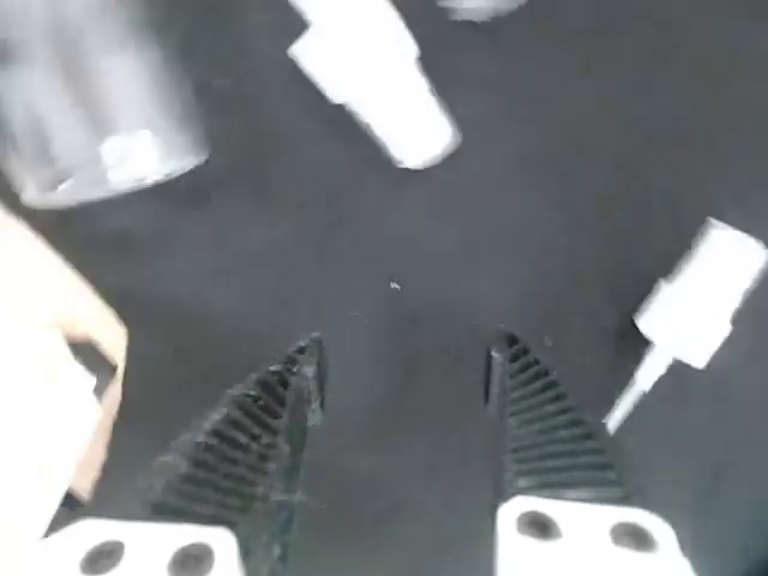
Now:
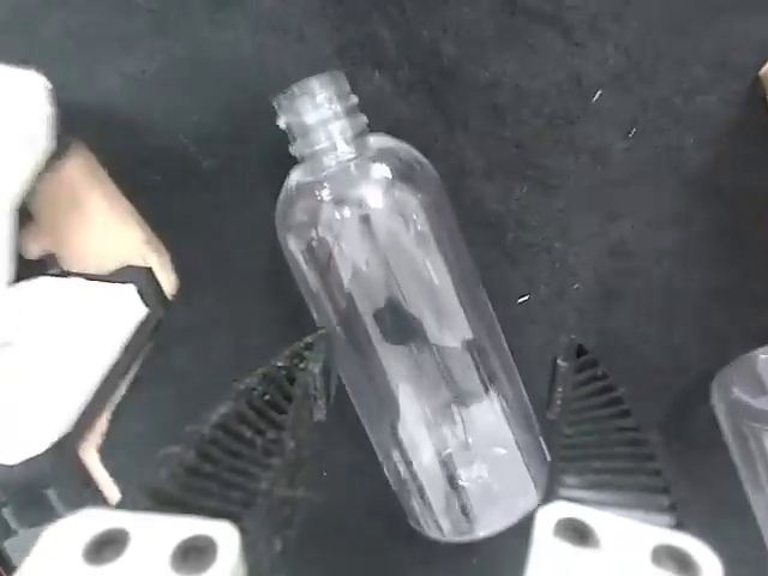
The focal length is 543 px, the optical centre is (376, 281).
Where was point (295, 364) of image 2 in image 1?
on the gripper
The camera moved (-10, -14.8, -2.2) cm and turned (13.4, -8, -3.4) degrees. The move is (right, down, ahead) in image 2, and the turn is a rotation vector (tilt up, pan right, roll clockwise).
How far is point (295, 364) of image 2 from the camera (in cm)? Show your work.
Match in image 1: it moves with the camera, so can't triangulate
Depth by eye ~ 11.9 cm
